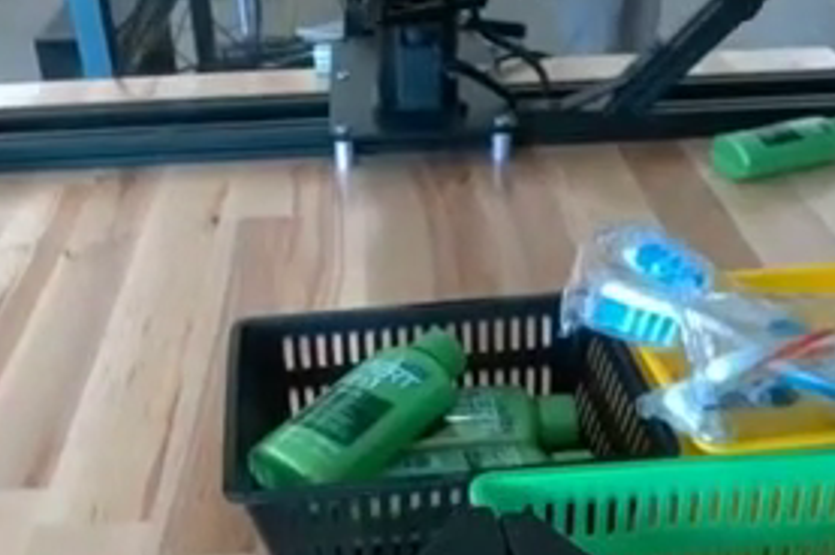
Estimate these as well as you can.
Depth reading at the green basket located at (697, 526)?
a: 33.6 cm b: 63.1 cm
a
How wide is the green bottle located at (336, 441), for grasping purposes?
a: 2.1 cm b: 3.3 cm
b
